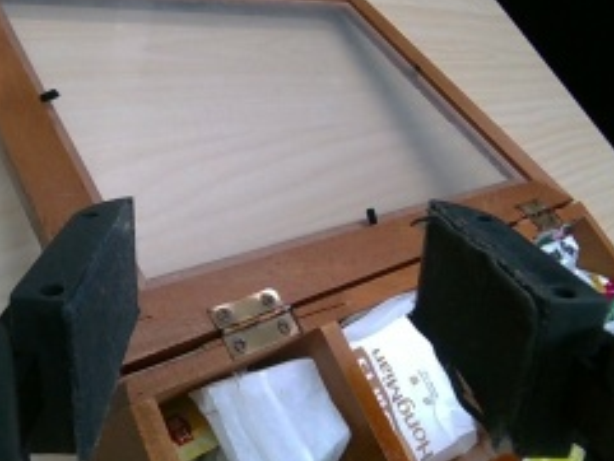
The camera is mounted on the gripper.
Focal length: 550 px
**Question:** Estimate the distance that separates pixel 538,388 and pixel 561,291. [cm]
**Answer:** 1.3

**Question:** Looking at this photo, is pixel 85,283 or pixel 266,434 farther from where the picture was taken?
**Answer:** pixel 266,434

**Question:** Would pixel 538,388 be more than 6 centimeters from the camera in this shot? True or false?
**Answer:** True

